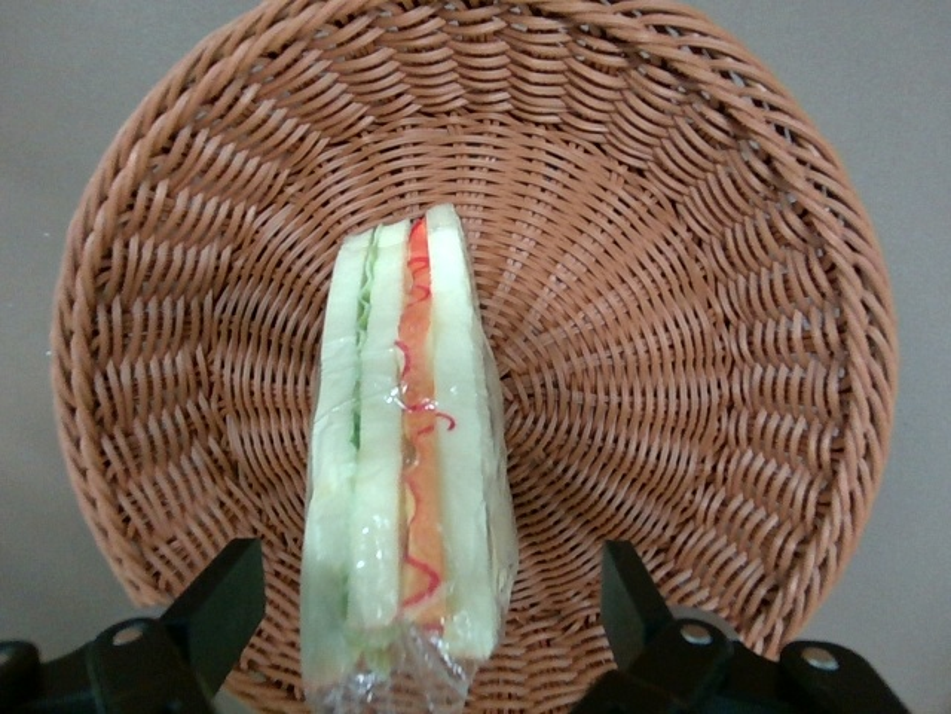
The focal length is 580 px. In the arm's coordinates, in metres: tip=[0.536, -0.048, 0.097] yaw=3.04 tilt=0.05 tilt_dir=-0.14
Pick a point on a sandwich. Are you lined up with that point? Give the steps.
Sandwich: at (406, 476)
Going straight down, the gripper lands at: (436, 549)
Gap right in the image: about -0.007 m
Gap up in the image: about 0.024 m
Image right, in the arm's axes = (cos(yaw), sin(yaw)) = (cos(3.04), sin(3.04)) = (-0.995, 0.101)
Image up, in the arm's axes = (-sin(yaw), cos(yaw)) = (-0.101, -0.995)
Move = gap right * image right + gap up * image up = -0.007 * (-0.995, 0.101) + 0.024 * (-0.101, -0.995) = (0.005, -0.025) m
New position = tip + move = (0.536, -0.048) + (0.005, -0.025) = (0.541, -0.073) m
Distance to move = sqrt(0.005^2 + (-0.025)^2) = 0.025 m
Lined up (within 0.02 m)? 0.025 >= 0.02, so no
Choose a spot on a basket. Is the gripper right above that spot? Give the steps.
Basket: at (700, 311)
Going straight down, the gripper lands at: (436, 549)
Gap right in the image: about 0.097 m
Gap up in the image: about 0.060 m
Image right, in the arm's axes = (cos(yaw), sin(yaw)) = (cos(3.04), sin(3.04)) = (-0.995, 0.101)
Image up, in the arm's axes = (-sin(yaw), cos(yaw)) = (-0.101, -0.995)
Move = gap right * image right + gap up * image up = 0.097 * (-0.995, 0.101) + 0.060 * (-0.101, -0.995) = (-0.103, -0.050) m
New position = tip + move = (0.536, -0.048) + (-0.103, -0.050) = (0.433, -0.098) m
Distance to move = sqrt((-0.103)^2 + (-0.050)^2) = 0.114 m
Lined up (within 0.02 m)? 0.114 >= 0.02, so no
